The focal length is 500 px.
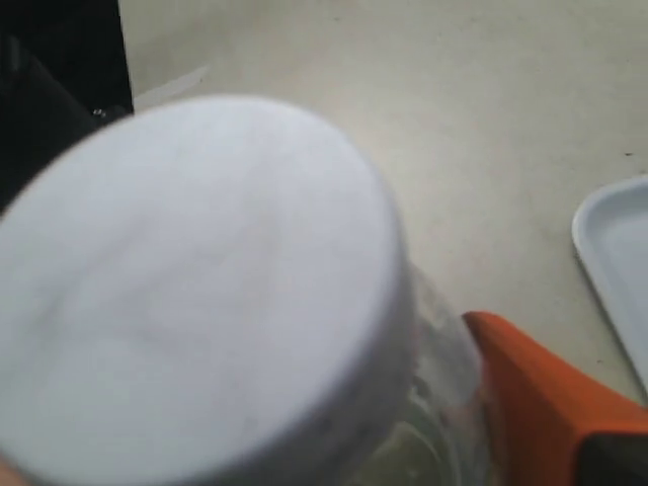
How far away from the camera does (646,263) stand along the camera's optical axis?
0.257 meters

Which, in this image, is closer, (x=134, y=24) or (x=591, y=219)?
(x=591, y=219)

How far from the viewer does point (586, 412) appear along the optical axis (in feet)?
0.246

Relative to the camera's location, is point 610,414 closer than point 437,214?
Yes

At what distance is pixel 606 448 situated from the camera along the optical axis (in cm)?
6.5

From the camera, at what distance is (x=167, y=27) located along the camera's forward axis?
491 millimetres

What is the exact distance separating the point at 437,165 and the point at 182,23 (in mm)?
309

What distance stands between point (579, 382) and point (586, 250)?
0.205m

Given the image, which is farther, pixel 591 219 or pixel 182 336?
pixel 591 219

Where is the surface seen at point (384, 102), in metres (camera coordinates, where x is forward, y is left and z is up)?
(0.368, -0.045, 0.087)

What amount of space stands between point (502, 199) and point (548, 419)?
0.233m

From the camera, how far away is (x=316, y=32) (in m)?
0.430

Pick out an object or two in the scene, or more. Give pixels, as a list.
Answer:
- blurred white cap (191,293)

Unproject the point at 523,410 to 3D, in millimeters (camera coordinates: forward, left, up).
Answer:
(89, -35, -33)

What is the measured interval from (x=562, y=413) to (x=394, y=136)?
11.29 inches

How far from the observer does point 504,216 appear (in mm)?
292

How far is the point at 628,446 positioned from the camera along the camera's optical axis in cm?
6.5

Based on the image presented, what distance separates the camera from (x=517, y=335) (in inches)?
4.04
